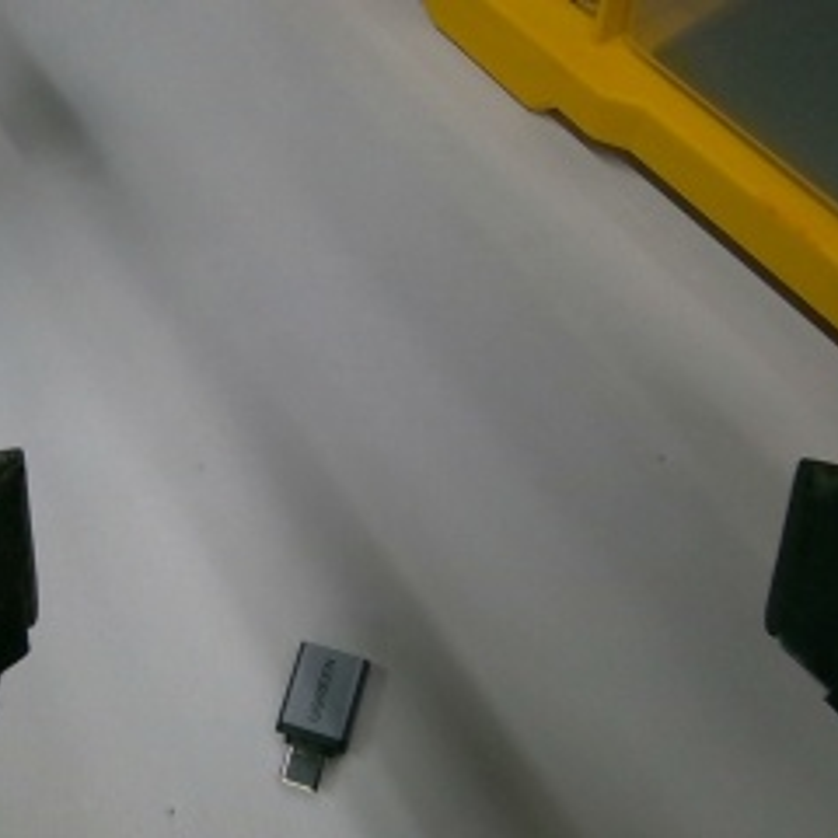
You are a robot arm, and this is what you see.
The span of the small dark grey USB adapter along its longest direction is 2.7 centimeters.
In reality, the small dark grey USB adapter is 1.4 centimeters wide.
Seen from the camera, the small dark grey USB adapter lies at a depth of 15.0 centimeters.
